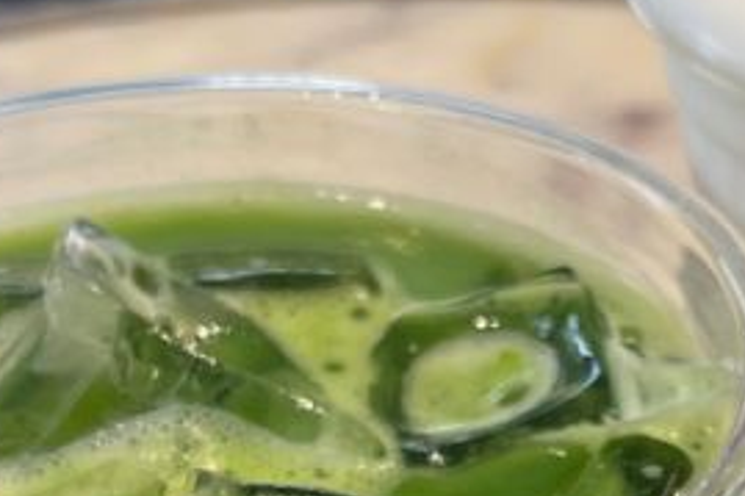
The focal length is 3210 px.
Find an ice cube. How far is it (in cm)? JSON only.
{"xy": [137, 358], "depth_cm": 29.0}
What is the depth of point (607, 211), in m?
0.313
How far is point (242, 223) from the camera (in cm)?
32.8
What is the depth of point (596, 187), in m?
0.313
